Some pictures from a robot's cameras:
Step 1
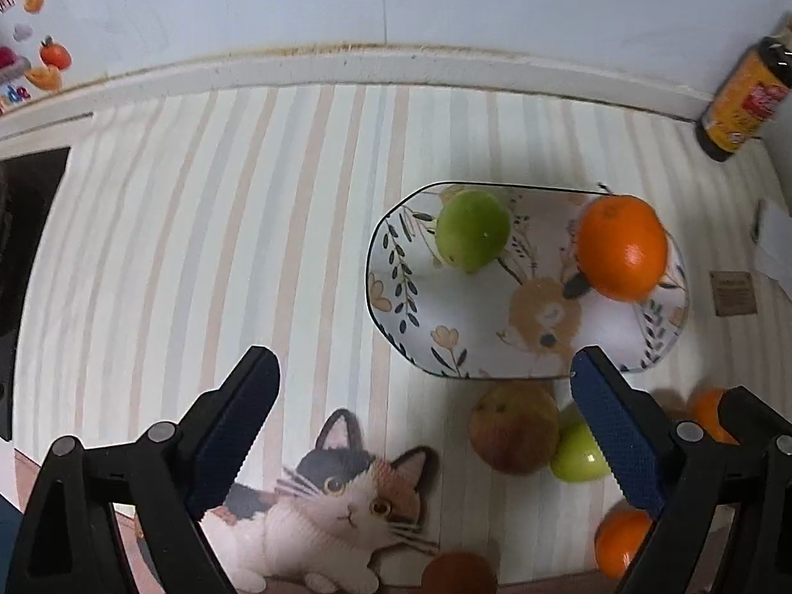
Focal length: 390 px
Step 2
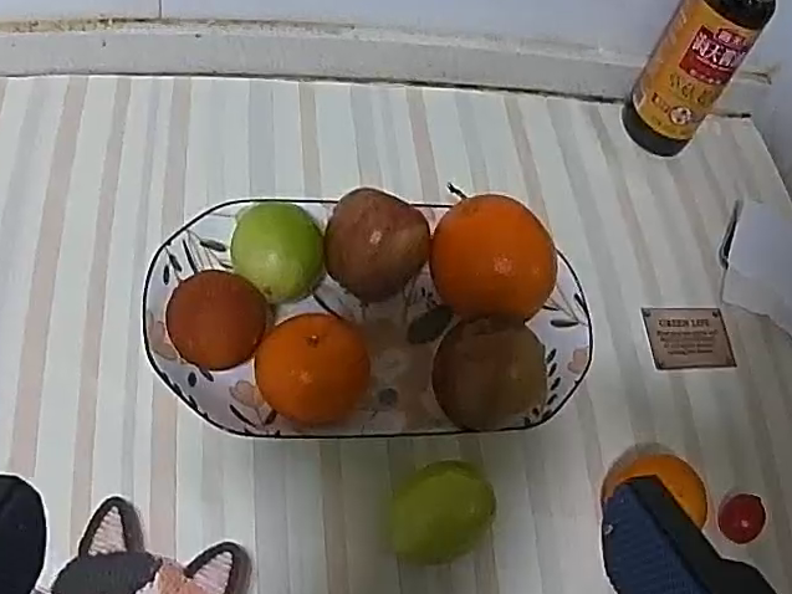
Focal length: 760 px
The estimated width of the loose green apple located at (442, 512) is 0.056 meters.
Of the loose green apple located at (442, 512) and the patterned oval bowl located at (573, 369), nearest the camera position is the loose green apple.
